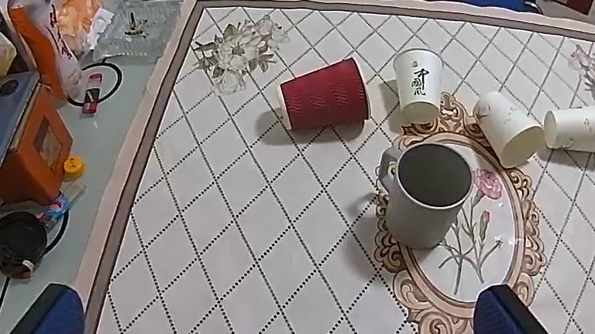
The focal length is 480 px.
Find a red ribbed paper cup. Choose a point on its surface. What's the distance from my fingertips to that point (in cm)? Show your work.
Where the fingertips would meet: pixel (275, 269), depth ≈ 13.1 cm
Red ribbed paper cup: pixel (330, 97), depth ≈ 58.7 cm
Ahead = object depth − fingertip depth = 58.7 − 13.1 = 45.6 cm
Right of the fingertips ≈ 6.8 cm
Down from the fingertips ≈ -9.6 cm
Straight-line distance = √(ahead² + right² + down²) = √(45.6² + 6.8² + (-9.6)²) = 47.1 cm
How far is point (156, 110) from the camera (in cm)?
67.4
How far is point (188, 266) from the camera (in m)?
0.520
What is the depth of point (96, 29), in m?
0.772
